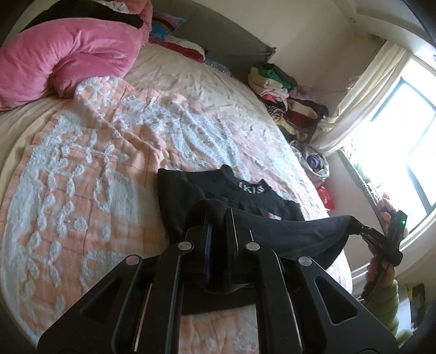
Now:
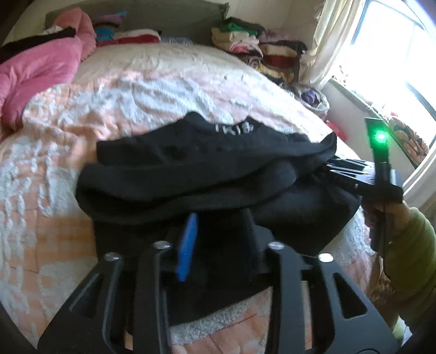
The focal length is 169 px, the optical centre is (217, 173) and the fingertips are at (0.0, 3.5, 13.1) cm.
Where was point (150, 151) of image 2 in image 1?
[198, 192]
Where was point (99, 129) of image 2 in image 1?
[156, 152]
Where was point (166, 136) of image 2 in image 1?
[207, 182]
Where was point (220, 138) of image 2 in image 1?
[241, 193]
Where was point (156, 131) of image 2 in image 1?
[199, 174]
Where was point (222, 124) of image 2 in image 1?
[243, 182]
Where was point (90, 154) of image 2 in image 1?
[149, 175]
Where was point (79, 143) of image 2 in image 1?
[138, 157]
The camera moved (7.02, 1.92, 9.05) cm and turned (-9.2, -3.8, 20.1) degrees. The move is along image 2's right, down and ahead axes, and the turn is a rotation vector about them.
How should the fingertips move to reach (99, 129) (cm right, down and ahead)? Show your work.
In image 1: (156, 152)
Lens distortion: too large to triangulate
Estimated depth ~ 19.5 cm
Right of the camera ~ -17.3 cm
Down from the camera ~ -6.5 cm
From the fingertips = (right, down, depth) - fingertips = (-17.3, -6.5, 19.5) - (0.0, 3.5, 13.1) = (-17.3, -10.0, 6.4) cm
Is that point where the fingertips would close? no
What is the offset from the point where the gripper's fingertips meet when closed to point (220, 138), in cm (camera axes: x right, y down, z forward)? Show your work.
In image 1: (241, 193)
Lens distortion: small
With the camera's turn undone = (241, 193) rotated by (9.2, 3.8, -20.1) degrees = (253, 155)
Disparity in x = 253 - 220 = 33 px
Pixels from centre = 253 - 217 = 36 px
Depth = (focal length * move right - pixels from centre * move ahead) / disparity = (169 * 7.02 - 36 * 9.05) / 33 = (1186.38 - 325.8) / 33 = 860.58 / 33 = 26.1 cm
Right of the camera ~ 0.5 cm
Down from the camera ~ -5.6 cm
From the fingertips = (right, down, depth) - fingertips = (0.5, -5.6, 26.1) - (0.0, 3.5, 13.1) = (0.5, -9.1, 13.0) cm
Is that point where the fingertips would close? no
